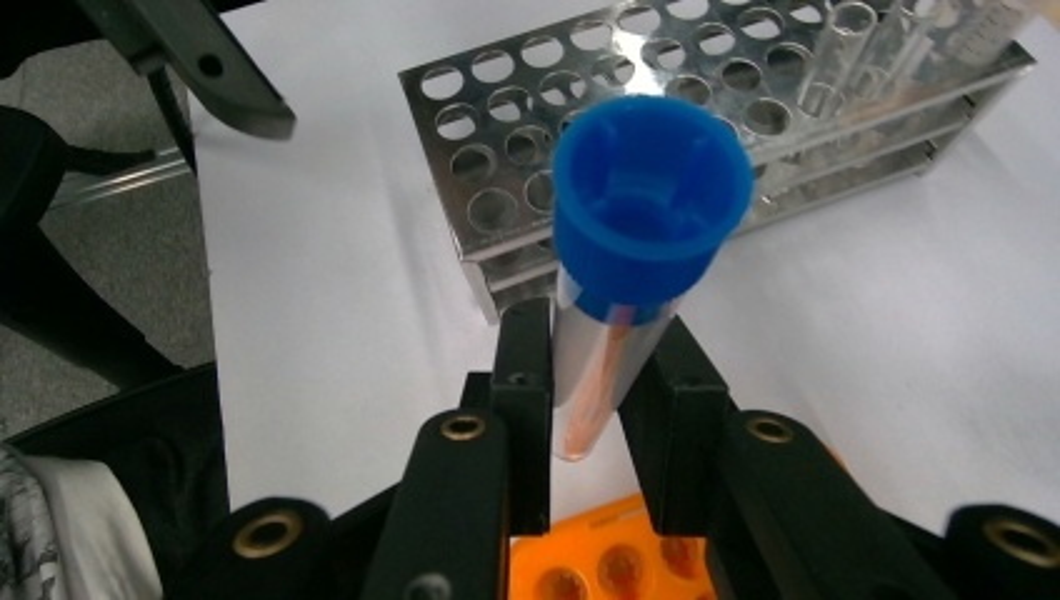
> To grasp the blue cap, what opening width is needed (cm)?
1.3cm
> Guess how far the metal rack at (718, 53) is from the lens.
Options: 6.1cm | 12.0cm | 23.3cm | 3.1cm
23.3cm
